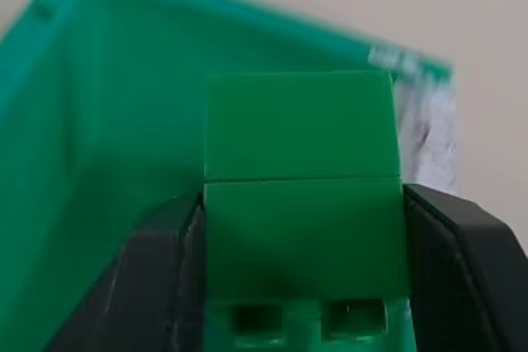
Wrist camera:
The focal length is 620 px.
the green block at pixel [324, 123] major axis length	0.030 metres
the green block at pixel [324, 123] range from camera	0.098 metres
